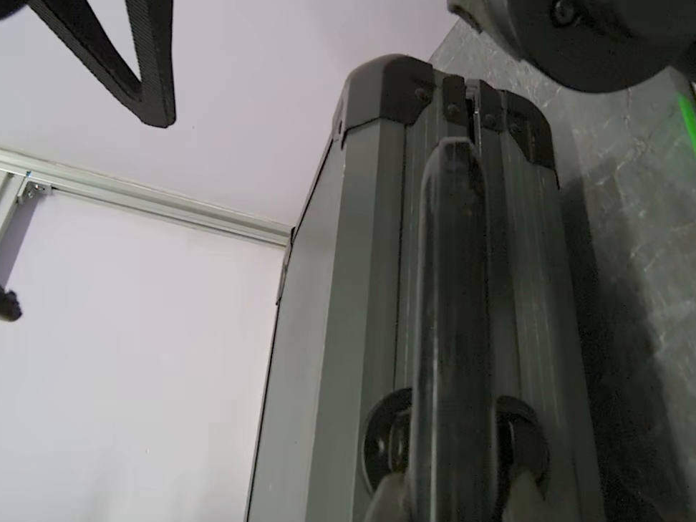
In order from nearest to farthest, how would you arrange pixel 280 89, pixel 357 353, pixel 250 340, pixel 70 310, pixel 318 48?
pixel 357 353 → pixel 318 48 → pixel 280 89 → pixel 70 310 → pixel 250 340

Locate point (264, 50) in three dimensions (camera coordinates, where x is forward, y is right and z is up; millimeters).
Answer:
(558, -89, 223)

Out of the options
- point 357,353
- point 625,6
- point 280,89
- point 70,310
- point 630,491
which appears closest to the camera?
point 625,6

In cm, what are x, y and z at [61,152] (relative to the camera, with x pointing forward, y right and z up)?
(79.5, -40.6, 15.2)

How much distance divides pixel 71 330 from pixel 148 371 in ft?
0.37

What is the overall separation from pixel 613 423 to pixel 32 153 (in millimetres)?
857

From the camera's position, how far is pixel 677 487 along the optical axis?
16.0cm

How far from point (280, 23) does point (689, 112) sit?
0.44m

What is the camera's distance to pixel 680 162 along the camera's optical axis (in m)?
0.18

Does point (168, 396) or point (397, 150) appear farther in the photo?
point (168, 396)

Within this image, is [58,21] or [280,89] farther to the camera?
[280,89]

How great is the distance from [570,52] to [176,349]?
793 millimetres

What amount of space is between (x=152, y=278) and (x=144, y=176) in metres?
0.15

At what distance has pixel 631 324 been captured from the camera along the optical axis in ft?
0.62

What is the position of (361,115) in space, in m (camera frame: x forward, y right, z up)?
(0.190, 0.006, 0.054)

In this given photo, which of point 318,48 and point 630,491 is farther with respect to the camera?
point 318,48

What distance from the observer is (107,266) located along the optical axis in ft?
2.68

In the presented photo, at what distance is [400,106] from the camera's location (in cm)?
18.8

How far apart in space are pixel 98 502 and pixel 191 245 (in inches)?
13.99

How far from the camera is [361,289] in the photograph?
6.27 inches

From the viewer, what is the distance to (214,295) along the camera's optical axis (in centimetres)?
85.8

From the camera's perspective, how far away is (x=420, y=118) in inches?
7.40

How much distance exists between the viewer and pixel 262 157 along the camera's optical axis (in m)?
0.74
